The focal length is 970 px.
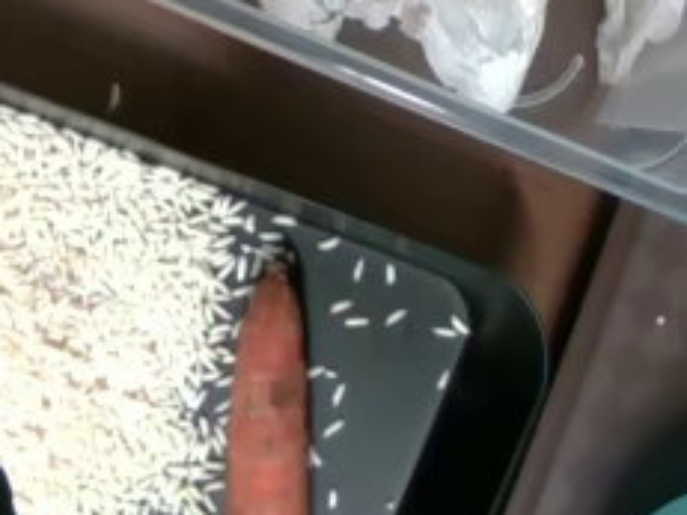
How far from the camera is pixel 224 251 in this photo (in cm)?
26.6

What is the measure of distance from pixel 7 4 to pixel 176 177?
0.202ft

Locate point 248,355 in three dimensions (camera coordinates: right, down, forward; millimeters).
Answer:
(-23, 24, 255)

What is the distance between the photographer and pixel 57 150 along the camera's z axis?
257 millimetres

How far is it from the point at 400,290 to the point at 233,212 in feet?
0.17

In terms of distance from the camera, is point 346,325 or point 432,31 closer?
point 432,31

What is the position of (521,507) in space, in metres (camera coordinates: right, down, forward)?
(0.053, 0.073, 0.287)

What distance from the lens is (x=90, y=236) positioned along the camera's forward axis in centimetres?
26.0

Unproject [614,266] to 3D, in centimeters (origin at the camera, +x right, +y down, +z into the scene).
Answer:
(8.0, 0.3, 27.9)

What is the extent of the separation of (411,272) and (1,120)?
0.12 meters

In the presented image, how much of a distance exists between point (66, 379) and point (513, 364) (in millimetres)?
118

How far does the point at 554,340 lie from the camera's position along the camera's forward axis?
28.3cm

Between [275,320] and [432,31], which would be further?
[275,320]

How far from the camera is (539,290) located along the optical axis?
281 mm

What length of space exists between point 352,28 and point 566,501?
0.497 feet

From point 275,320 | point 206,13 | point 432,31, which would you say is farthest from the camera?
point 275,320

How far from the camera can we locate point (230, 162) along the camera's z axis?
266mm

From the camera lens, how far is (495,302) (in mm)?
275

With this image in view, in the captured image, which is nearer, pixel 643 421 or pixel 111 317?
pixel 111 317

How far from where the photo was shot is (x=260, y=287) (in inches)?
10.22

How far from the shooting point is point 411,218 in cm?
27.4

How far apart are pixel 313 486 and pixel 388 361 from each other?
40 millimetres

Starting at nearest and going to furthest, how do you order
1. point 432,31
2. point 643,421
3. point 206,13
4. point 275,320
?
point 206,13
point 432,31
point 275,320
point 643,421
